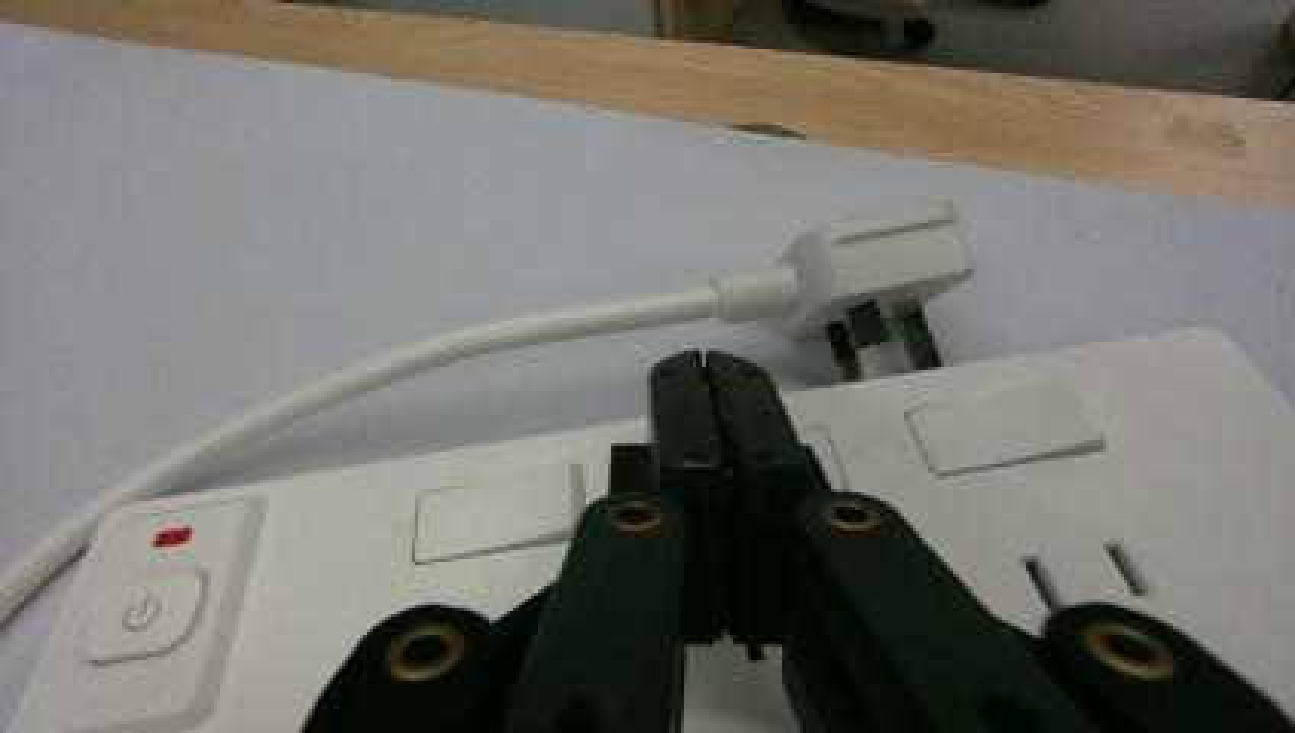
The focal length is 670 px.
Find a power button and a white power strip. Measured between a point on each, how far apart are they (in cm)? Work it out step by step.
Power button: at (145, 615), depth ~ 10.6 cm
White power strip: at (1085, 465), depth ~ 10.8 cm
Gap in the image plane ~ 15.5 cm
Depth gap = 10.8 - 10.6 = 0.2 cm
Distance = sqrt(gap in the image plane**2 + depth gap**2) = sqrt(15.5**2 + 0.2**2) = 15.5 cm
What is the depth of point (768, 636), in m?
0.078
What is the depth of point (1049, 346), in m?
0.155
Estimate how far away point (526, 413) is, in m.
0.161
